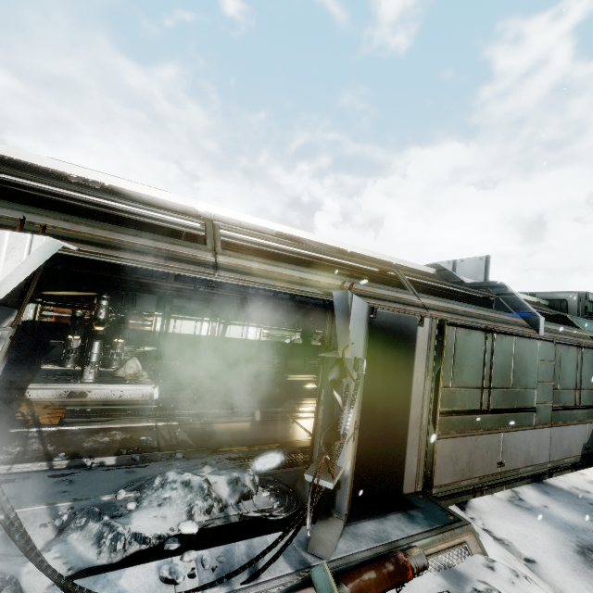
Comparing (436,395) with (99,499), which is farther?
(436,395)

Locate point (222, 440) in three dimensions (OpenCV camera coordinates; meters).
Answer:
(-1.63, 3.19, 6.56)

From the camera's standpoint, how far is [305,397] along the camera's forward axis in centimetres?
1068

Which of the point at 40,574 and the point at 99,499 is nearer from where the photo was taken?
the point at 40,574

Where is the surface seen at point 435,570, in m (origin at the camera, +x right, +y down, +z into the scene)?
(1.56, 3.09, 3.35)

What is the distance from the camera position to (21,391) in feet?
23.7

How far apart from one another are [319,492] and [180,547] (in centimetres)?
148

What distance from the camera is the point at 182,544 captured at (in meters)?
2.99

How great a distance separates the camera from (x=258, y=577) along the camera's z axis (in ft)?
8.92

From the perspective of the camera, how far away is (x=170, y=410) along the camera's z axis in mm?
7938

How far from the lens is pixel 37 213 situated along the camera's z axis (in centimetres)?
290

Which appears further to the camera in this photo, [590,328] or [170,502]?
[590,328]

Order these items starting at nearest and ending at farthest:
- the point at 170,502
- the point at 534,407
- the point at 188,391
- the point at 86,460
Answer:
the point at 170,502, the point at 86,460, the point at 534,407, the point at 188,391

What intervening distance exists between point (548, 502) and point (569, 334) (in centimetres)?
440

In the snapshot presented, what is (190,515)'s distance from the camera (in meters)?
3.34

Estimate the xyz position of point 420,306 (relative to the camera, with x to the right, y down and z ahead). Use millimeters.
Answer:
(2115, 166, 5070)

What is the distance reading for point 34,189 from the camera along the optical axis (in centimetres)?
377

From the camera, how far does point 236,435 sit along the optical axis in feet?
22.8

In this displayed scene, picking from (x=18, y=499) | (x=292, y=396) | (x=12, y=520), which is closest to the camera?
(x=12, y=520)

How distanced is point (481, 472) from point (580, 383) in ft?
13.1

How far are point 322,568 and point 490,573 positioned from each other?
218cm

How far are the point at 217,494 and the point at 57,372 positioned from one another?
26.0ft

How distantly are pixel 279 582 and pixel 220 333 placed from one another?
9.23 metres
